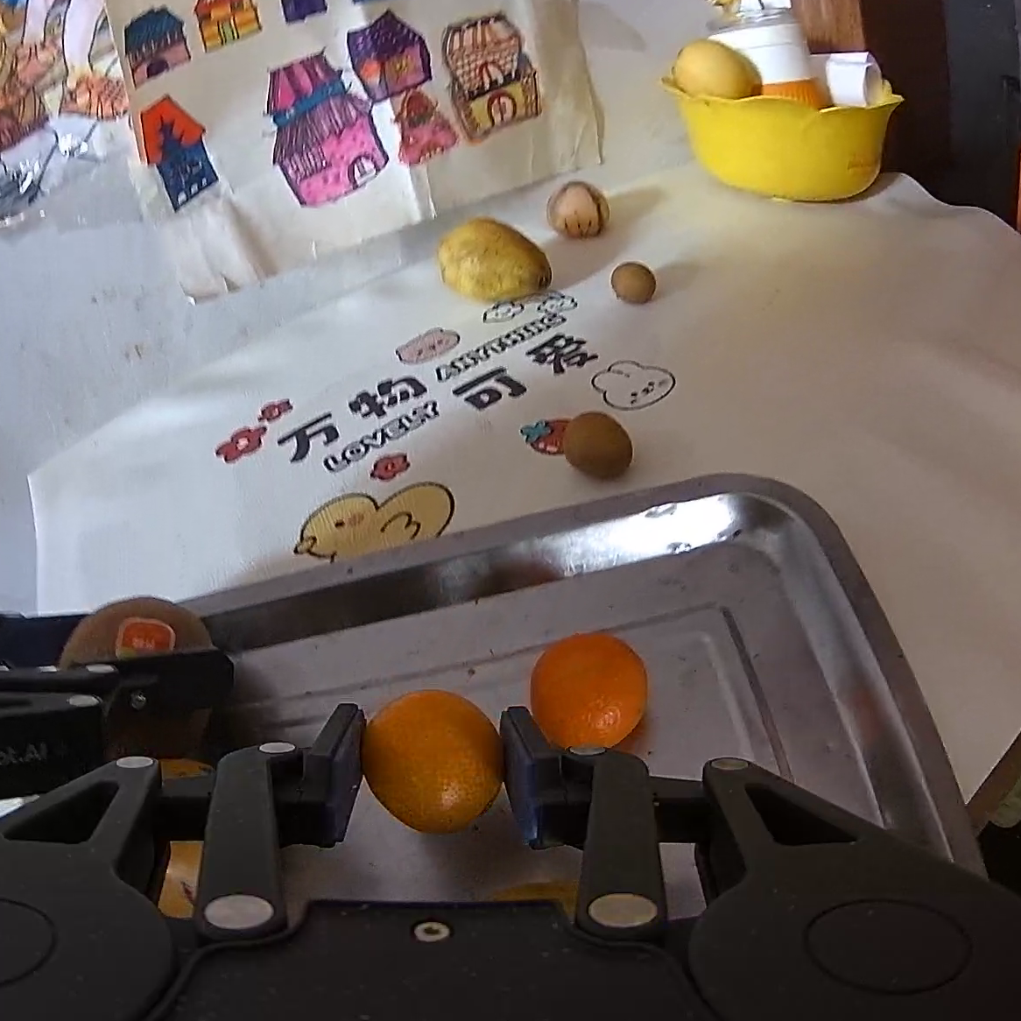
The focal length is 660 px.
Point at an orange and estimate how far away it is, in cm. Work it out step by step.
Pixel: (432, 750)
Edges: (386, 704), (480, 814)
Span in the image = sqrt((480 - 386)**2 + (814 - 704)**2) = 145 px
Physical span ~ 3.0 cm
Distance = focal length * physical span / span in the image = 660 * 3.0 / 145 = 13.7 cm
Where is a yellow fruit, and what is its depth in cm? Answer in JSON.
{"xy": [490, 260], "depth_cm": 36.4}
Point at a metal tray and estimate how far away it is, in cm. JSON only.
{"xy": [748, 609], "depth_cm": 19.5}
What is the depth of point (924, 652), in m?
0.174
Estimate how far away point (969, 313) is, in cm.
27.5
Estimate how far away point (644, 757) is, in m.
0.176
